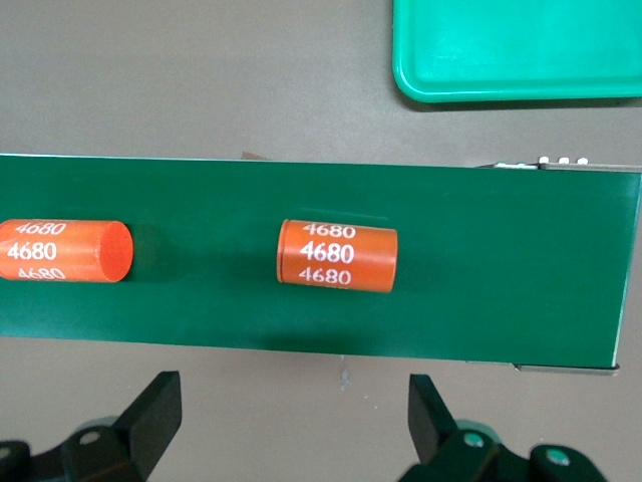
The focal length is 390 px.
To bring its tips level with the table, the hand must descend 21 centimeters.
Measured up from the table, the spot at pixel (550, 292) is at 7 centimeters.
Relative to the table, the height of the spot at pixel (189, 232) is 7 centimeters.
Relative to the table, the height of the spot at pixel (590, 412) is 0 centimeters.
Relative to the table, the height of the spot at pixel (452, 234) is 7 centimeters.
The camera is 36 centimeters above the table.
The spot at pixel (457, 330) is 7 centimeters above the table.
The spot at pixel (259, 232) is 7 centimeters above the table.
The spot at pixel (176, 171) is 7 centimeters above the table.
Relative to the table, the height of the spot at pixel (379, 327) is 7 centimeters.
